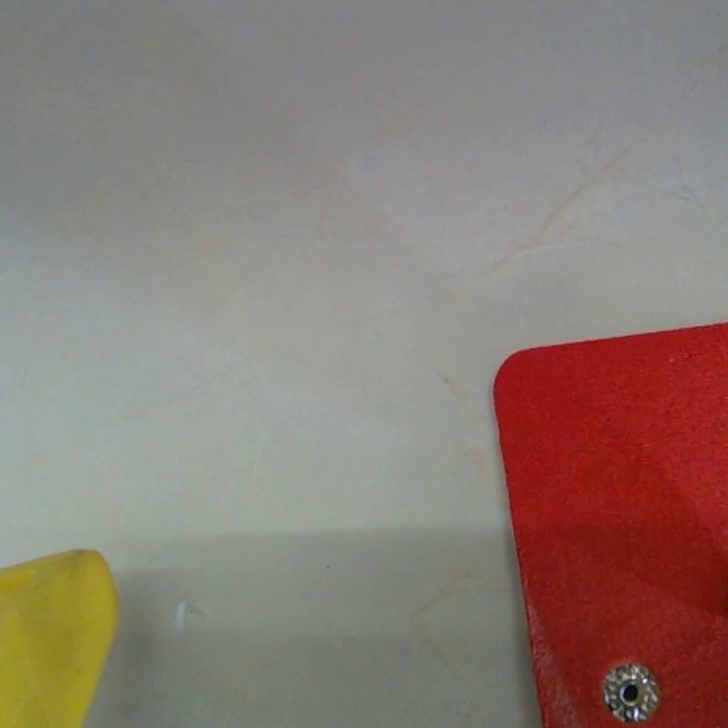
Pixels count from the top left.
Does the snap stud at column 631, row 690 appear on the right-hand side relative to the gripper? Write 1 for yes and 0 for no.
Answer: 1
